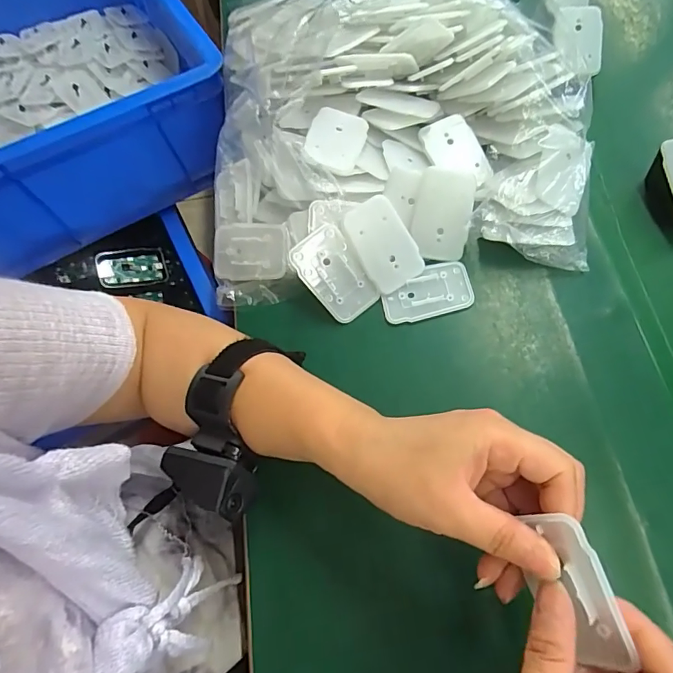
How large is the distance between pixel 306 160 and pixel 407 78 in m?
0.13

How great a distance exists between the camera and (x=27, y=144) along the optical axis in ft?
1.46

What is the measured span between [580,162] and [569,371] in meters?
0.16

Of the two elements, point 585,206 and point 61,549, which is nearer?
point 61,549

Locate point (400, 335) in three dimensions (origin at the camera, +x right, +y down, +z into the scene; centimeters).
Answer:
(5.1, -0.1, 34.8)

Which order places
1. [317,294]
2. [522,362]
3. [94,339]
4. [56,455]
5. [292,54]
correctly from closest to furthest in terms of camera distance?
[56,455], [94,339], [522,362], [317,294], [292,54]

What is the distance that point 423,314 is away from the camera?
0.35 metres

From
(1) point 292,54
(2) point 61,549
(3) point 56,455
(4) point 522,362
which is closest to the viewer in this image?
(2) point 61,549

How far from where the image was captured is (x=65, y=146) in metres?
0.46

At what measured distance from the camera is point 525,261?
0.34 meters

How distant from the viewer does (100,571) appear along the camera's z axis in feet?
0.75

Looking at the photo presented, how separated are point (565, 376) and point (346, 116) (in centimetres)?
26.7

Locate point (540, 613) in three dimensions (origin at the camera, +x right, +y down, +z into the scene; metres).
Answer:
(0.091, 0.123, 0.197)

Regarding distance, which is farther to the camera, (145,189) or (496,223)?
(145,189)

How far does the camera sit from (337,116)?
376 mm

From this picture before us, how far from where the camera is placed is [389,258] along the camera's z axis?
350 mm

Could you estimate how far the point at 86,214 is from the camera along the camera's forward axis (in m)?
0.53

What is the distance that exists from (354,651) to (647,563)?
183mm

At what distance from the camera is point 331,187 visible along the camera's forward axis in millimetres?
344

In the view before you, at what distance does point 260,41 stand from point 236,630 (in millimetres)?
480

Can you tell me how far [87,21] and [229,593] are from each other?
688mm

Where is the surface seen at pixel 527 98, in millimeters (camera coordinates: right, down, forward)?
(148, -183, 336)

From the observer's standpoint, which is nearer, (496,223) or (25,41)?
(496,223)
